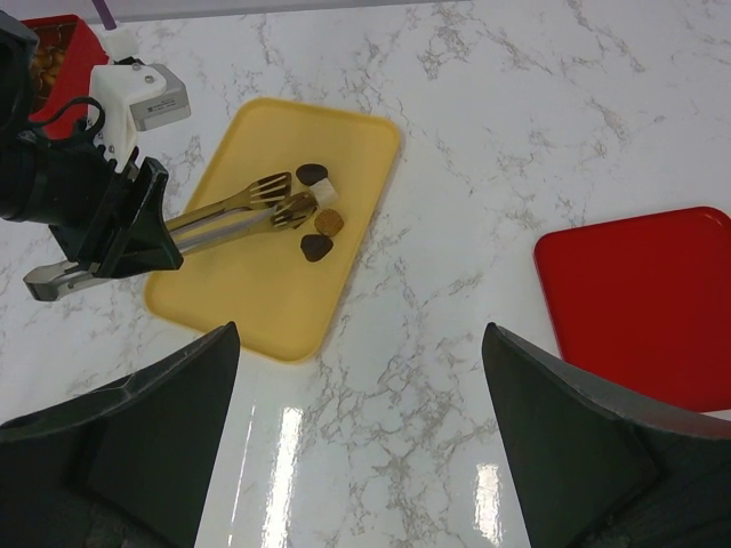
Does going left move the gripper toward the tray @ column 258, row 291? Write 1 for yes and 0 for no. 1
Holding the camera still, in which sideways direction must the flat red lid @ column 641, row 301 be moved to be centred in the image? Left
